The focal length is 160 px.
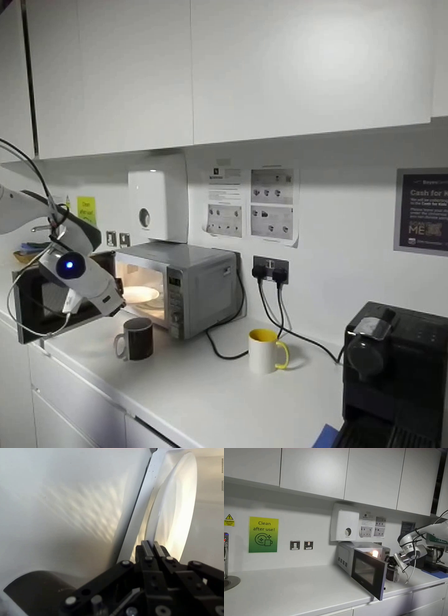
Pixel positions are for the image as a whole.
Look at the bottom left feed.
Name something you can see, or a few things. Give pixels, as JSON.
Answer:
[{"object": "plate", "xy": [182, 499]}]

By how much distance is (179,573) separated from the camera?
10.0 centimetres

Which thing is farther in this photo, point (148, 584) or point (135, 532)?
point (135, 532)

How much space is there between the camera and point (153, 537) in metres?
0.17

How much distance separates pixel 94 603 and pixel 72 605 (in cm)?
1.1

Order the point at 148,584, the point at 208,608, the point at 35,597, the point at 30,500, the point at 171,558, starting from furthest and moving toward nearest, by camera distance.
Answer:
the point at 30,500 → the point at 35,597 → the point at 171,558 → the point at 148,584 → the point at 208,608

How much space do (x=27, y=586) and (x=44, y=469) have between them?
0.445 feet

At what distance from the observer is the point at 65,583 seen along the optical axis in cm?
19.4

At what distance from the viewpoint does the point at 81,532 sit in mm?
257

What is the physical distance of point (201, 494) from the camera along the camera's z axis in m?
0.48

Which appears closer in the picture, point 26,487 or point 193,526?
point 26,487

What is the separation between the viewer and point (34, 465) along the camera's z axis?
18.3 centimetres

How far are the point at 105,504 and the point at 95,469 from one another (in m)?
0.06

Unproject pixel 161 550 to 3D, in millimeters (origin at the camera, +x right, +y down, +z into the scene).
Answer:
(46, 17, 144)

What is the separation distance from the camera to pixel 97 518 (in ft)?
0.91

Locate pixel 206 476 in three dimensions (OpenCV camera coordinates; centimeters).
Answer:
(23.7, -13.9, 39.1)

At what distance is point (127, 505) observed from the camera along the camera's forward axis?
33.6cm

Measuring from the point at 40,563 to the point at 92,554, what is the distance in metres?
0.09
